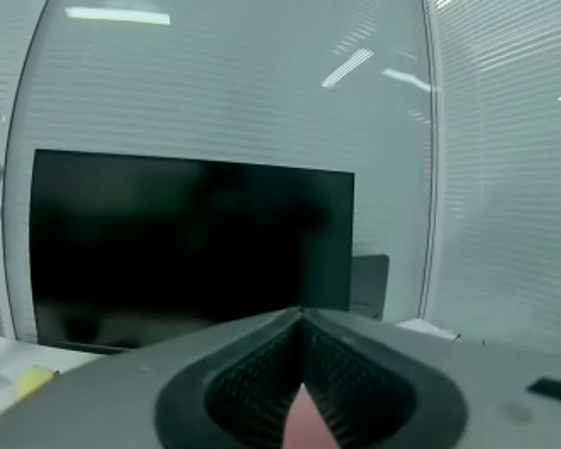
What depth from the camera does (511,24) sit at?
0.449m

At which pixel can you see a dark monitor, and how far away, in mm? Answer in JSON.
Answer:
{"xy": [192, 248], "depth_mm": 435}

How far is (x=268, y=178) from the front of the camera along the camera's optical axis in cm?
45.8

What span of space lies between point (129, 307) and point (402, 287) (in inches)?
31.40

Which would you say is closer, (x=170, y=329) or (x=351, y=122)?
(x=170, y=329)

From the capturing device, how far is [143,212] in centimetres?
40.9

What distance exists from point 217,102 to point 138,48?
0.250 metres

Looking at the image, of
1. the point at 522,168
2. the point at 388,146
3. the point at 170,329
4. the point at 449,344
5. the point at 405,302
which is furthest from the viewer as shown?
the point at 405,302

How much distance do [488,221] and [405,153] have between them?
339 mm

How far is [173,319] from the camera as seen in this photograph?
439 millimetres

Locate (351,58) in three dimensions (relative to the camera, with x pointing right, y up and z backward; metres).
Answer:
(0.219, 0.508, -0.666)

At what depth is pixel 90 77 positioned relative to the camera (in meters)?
0.474

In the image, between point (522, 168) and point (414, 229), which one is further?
point (414, 229)

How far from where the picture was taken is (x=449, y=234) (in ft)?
2.556

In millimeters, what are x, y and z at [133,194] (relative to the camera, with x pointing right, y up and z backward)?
(-251, 46, -402)

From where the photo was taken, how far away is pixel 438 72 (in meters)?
0.749

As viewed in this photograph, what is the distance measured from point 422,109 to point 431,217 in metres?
0.392

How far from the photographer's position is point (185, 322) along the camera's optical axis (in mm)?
445
